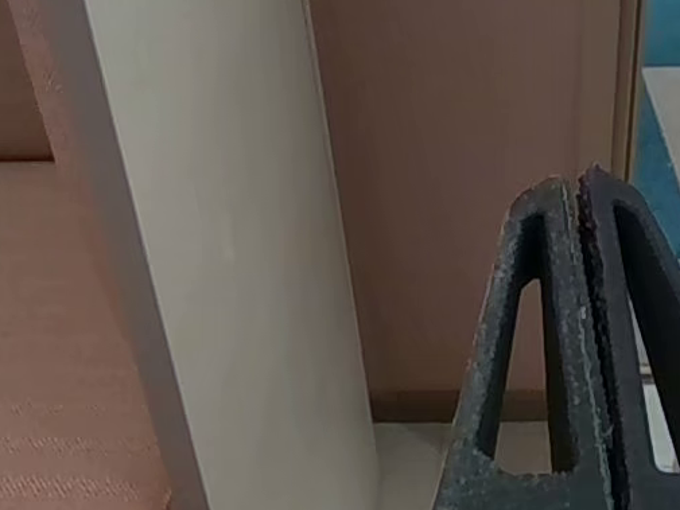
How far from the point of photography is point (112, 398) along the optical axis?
56.9cm

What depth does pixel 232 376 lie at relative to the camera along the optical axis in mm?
537

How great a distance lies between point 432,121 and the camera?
2.865ft

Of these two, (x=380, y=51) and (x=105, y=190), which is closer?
(x=105, y=190)

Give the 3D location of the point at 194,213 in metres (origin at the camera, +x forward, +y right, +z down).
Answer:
(0.486, -0.075, -0.023)

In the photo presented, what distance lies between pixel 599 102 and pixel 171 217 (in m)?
0.501

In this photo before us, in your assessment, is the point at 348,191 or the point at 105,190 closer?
the point at 105,190

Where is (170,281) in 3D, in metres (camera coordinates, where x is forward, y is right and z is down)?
(0.451, -0.081, 0.013)

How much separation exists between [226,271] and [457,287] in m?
0.512

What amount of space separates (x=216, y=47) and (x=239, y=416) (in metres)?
0.219

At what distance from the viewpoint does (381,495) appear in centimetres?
101.4

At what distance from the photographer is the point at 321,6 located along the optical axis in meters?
0.793

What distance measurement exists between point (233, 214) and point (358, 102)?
340 mm

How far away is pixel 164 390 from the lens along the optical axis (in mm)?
459

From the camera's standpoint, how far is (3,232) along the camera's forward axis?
755 millimetres

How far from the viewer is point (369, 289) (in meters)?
1.007

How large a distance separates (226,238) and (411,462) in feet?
1.932

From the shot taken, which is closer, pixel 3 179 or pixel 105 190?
pixel 105 190

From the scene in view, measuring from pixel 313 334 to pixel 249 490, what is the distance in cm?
19.1

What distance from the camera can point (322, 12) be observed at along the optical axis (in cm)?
79.6

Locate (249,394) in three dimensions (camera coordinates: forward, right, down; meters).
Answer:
(0.570, -0.054, 0.087)
